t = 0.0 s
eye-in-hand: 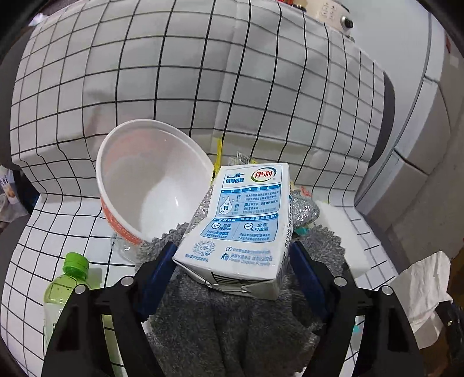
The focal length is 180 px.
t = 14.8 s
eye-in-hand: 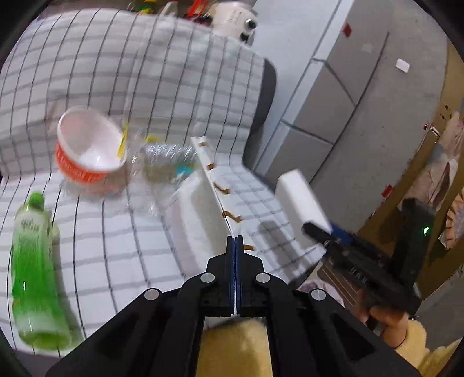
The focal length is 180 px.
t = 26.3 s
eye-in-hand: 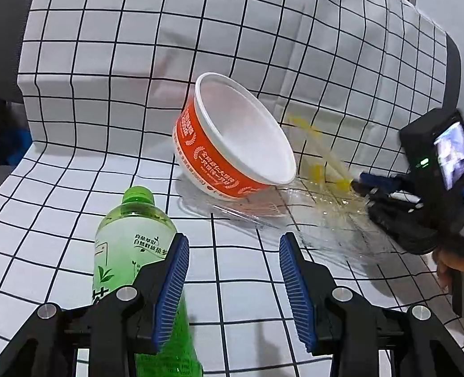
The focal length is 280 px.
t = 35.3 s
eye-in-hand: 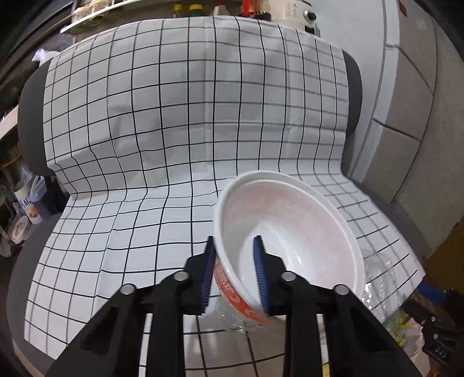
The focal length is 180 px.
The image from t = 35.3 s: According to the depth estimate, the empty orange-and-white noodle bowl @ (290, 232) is 172 millimeters from the camera.
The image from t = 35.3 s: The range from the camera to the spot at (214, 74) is 246 millimeters.
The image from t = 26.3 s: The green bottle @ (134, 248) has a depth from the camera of 155 millimeters.
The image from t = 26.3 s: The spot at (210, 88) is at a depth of 289 millimeters.
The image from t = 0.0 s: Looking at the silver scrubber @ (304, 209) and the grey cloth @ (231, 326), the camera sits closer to the grey cloth.
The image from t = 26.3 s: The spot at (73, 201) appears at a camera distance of 265 millimeters.
